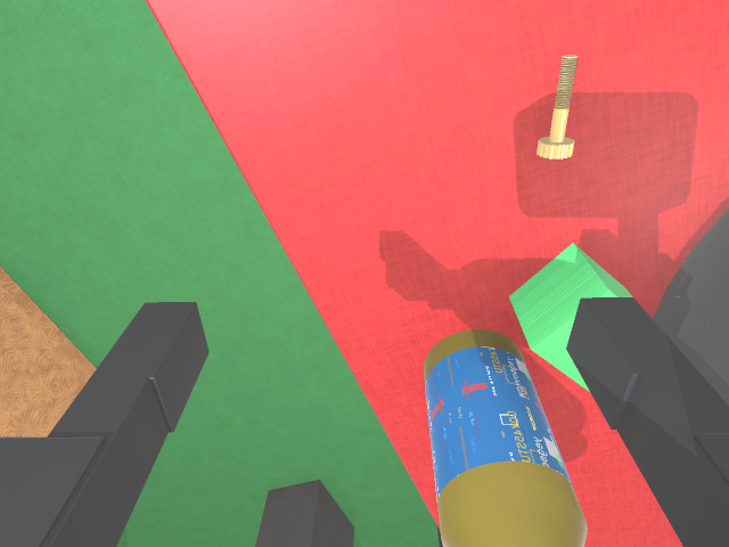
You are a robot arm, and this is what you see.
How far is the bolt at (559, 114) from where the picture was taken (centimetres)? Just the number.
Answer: 18.4
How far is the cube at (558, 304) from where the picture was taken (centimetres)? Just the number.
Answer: 20.9
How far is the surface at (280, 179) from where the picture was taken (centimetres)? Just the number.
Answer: 21.4
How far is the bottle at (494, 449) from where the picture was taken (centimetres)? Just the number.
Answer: 19.0
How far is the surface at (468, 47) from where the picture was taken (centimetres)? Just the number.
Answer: 18.1
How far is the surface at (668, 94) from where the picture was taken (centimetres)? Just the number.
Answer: 18.8
